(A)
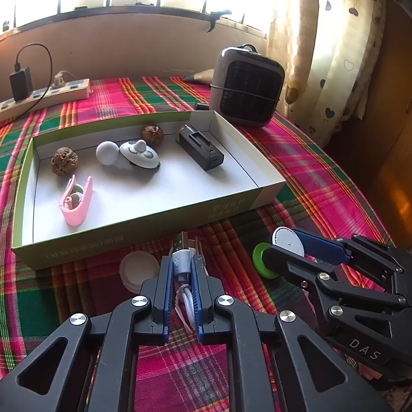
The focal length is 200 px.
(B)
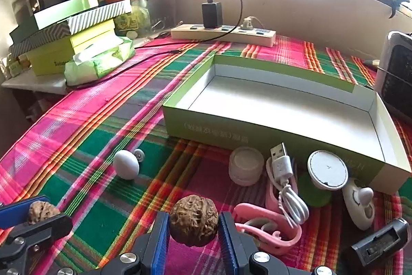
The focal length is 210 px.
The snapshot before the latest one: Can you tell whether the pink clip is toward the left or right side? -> left
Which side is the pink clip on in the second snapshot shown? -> right
